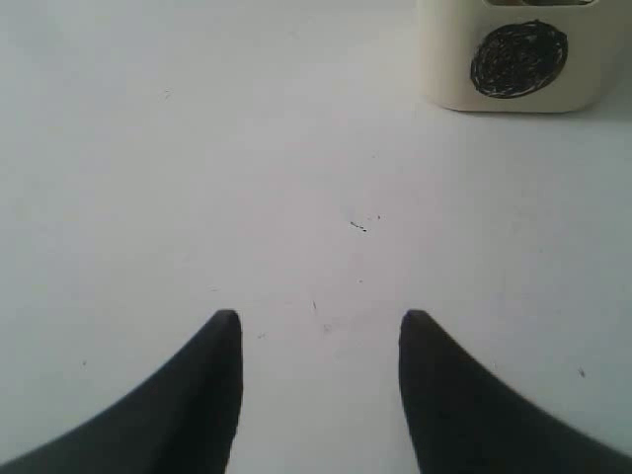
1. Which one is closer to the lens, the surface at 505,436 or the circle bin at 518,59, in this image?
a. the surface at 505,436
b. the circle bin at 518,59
a.
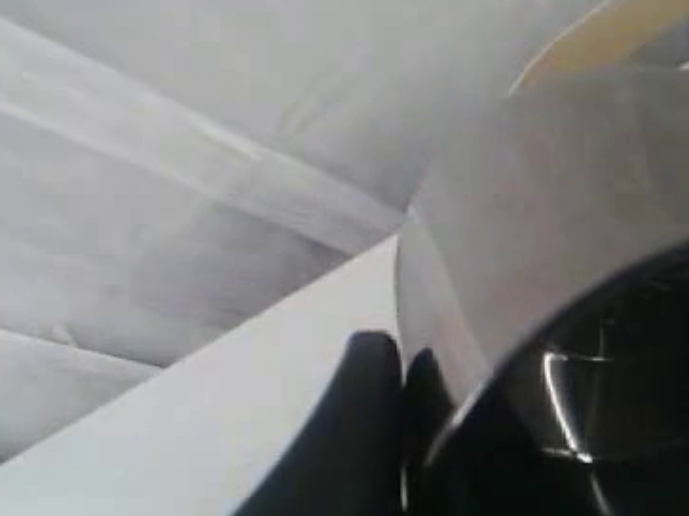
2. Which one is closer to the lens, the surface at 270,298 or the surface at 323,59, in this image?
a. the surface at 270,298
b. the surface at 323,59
b.
